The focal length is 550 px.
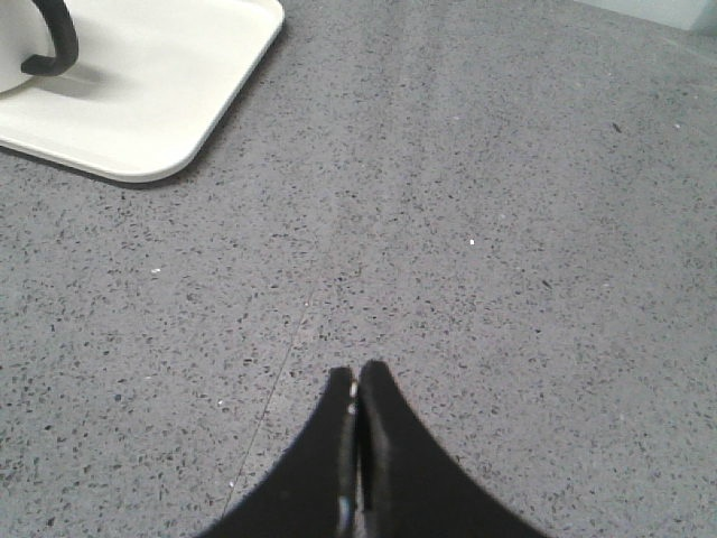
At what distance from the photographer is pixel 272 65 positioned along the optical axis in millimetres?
402

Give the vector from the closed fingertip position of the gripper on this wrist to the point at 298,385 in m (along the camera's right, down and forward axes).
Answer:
(-0.030, 0.027, 0.135)

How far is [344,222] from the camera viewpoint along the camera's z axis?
1.040 feet

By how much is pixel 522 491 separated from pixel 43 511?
0.19 metres

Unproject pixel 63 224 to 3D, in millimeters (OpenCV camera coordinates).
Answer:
(-158, -17, 292)

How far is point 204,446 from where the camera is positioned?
0.758 feet

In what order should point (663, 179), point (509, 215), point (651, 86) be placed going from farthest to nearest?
point (651, 86) → point (663, 179) → point (509, 215)

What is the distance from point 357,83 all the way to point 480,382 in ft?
0.79

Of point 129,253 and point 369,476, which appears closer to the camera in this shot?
point 369,476

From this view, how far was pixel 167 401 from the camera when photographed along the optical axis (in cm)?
24.1

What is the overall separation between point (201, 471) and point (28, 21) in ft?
0.91

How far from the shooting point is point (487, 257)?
313 millimetres

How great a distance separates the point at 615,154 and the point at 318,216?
0.22 m

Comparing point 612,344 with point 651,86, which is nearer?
point 612,344

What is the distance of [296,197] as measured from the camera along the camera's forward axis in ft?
1.06

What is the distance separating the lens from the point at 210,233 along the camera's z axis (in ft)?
0.98

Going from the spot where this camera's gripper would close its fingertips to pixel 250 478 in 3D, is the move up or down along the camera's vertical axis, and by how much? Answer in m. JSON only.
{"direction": "down", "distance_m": 0.058}

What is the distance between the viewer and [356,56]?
1.386ft

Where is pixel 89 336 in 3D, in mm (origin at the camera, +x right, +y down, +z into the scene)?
(-126, 37, 255)

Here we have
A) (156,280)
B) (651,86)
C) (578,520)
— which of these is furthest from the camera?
(651,86)

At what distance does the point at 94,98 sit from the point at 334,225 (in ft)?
0.59

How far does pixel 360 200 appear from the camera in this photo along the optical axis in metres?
0.33

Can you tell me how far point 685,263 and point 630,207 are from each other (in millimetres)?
48

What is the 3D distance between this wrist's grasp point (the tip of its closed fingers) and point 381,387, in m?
0.02

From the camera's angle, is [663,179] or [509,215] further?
[663,179]

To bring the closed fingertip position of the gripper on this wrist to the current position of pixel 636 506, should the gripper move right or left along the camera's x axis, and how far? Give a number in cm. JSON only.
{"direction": "right", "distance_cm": 11.7}

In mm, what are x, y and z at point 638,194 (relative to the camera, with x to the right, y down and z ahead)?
(181, -41, 363)
